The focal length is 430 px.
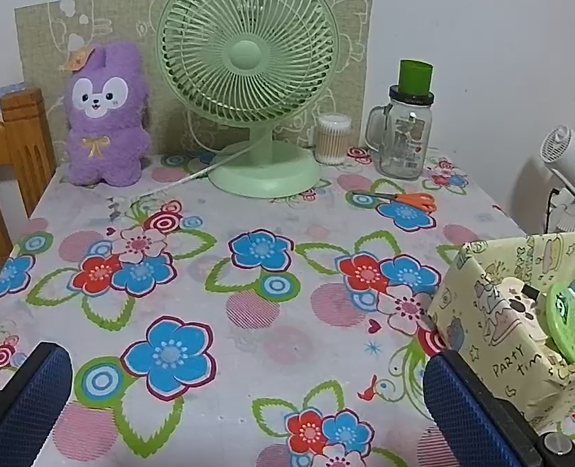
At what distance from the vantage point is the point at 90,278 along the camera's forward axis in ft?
1.41

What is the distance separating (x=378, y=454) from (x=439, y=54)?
2.258ft

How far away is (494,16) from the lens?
68.4cm

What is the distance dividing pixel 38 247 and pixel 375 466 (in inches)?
17.63

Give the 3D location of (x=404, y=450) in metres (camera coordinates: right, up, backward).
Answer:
(0.093, -0.167, -0.290)

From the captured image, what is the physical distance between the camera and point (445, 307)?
0.37m

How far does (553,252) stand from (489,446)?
38.5 cm

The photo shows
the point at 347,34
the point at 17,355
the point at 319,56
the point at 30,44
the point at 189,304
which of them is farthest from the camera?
the point at 347,34

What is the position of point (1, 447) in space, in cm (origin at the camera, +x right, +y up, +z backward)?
(-5.7, -4.5, -6.5)

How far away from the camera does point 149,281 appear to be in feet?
1.43

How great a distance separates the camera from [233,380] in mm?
340

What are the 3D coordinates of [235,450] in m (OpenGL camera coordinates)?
(-0.036, -0.161, -0.284)

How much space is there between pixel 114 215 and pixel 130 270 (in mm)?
123

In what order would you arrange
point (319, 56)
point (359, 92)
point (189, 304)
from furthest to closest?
point (359, 92) > point (319, 56) > point (189, 304)

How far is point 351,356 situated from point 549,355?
6.99 inches

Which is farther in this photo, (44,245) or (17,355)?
(44,245)

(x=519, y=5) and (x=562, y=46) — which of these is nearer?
(x=519, y=5)

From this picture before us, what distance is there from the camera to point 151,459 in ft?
0.89

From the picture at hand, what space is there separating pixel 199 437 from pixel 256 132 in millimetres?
435

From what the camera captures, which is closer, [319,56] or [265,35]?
[265,35]

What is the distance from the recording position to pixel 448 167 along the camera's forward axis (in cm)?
71.6

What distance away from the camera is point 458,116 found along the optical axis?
0.79 m

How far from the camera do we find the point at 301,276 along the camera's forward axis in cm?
45.7
